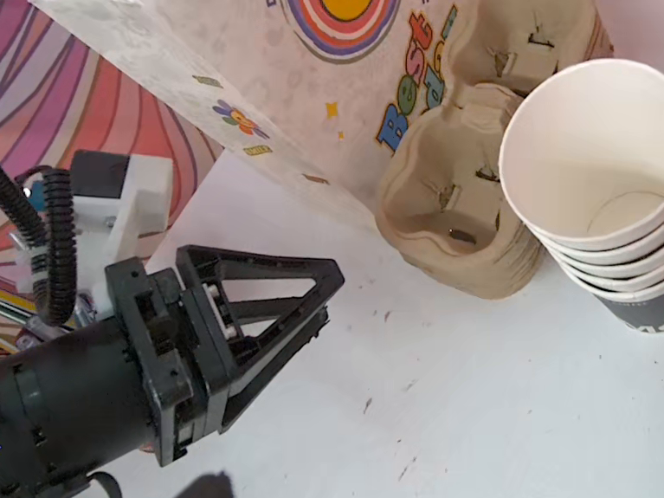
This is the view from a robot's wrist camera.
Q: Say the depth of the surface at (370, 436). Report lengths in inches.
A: 18.0
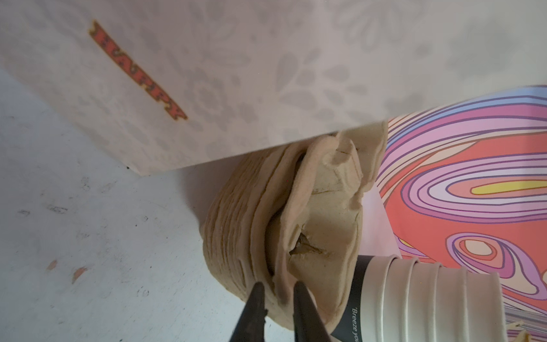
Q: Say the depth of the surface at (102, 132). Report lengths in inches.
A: 4.5
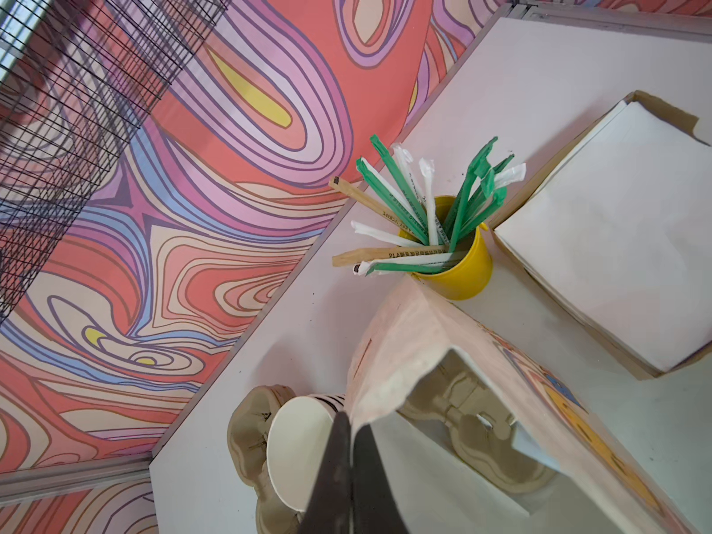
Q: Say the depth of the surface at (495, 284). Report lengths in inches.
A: 16.1
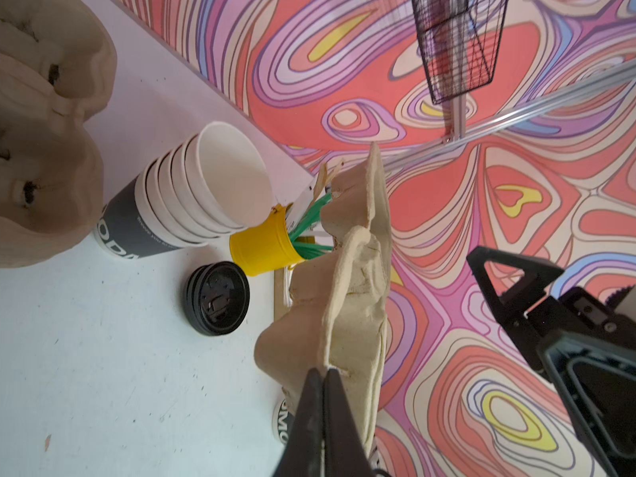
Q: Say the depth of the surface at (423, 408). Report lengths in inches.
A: 28.4
